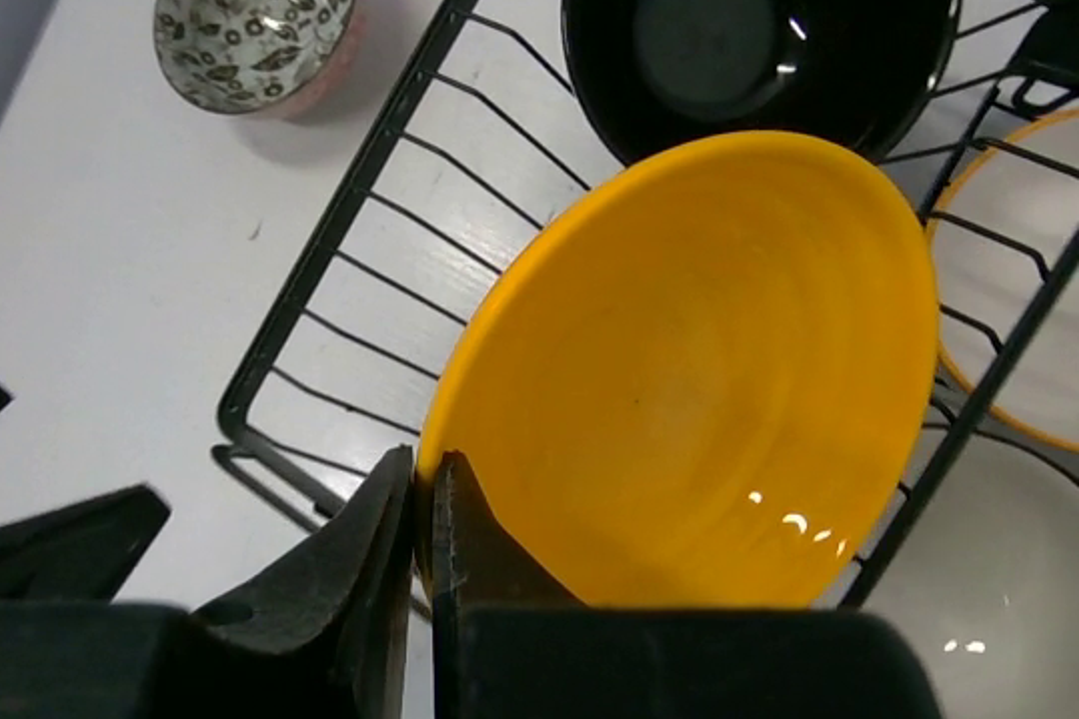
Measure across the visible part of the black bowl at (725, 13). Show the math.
True size ~ 10.5 cm
Opposite edges: (565, 29), (953, 29)
Size in the image = 953 - 565 = 388 px
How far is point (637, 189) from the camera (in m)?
0.134
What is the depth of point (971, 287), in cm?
28.3
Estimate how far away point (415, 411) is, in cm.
39.6
